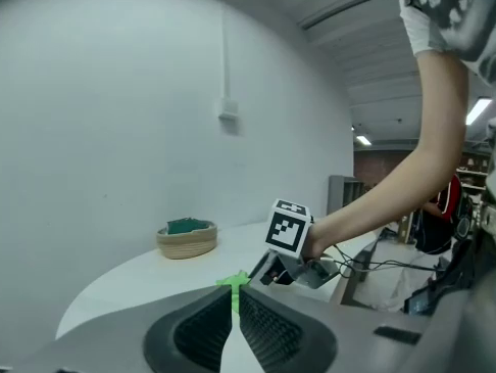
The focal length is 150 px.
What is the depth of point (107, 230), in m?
0.49
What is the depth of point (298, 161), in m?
1.02
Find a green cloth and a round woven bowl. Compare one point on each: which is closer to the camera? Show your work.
Green cloth: pixel (241, 278), depth ≈ 31.3 cm
Round woven bowl: pixel (193, 243), depth ≈ 49.2 cm
Comparison: 31.3 < 49.2
Answer: green cloth
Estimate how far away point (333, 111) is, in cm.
129.5
